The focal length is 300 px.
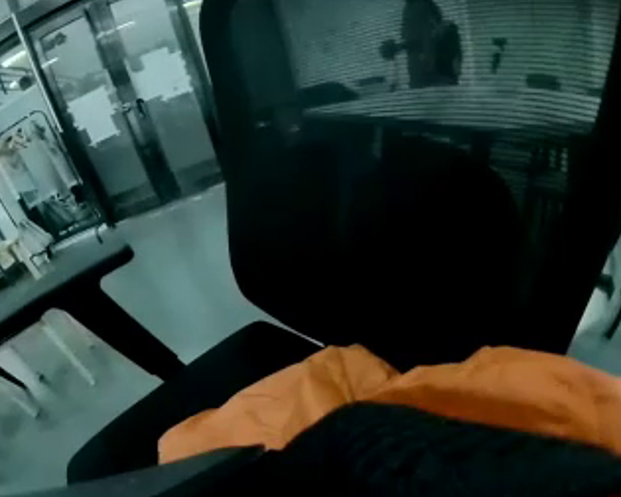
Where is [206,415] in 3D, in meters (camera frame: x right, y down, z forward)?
(-0.116, 0.188, 0.288)

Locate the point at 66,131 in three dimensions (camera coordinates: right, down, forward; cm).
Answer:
(-262.1, -142.9, 259.7)

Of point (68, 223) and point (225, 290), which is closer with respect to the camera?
point (225, 290)

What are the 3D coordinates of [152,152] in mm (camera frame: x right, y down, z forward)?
(-1745, -1145, 3073)

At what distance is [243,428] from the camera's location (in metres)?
0.26

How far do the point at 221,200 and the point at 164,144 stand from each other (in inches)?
39.38

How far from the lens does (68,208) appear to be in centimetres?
288.6

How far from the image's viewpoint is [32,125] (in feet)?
7.24

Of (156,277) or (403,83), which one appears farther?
(156,277)

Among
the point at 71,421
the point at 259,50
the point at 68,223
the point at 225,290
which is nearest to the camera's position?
the point at 259,50

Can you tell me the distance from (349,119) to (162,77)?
3421mm

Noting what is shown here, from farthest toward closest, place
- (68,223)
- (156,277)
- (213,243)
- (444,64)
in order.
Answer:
(68,223) > (213,243) > (156,277) > (444,64)

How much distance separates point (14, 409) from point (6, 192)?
280.7 centimetres

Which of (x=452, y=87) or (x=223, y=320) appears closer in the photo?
(x=452, y=87)

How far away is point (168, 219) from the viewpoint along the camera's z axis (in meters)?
2.82

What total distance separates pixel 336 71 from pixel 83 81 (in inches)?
143.27

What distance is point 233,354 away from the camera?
48.4 cm

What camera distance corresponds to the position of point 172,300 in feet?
5.19

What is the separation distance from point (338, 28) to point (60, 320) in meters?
2.18

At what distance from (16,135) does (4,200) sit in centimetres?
79.7

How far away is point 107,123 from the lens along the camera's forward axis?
2758 millimetres

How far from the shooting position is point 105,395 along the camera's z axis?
982mm

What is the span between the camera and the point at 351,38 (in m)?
0.28
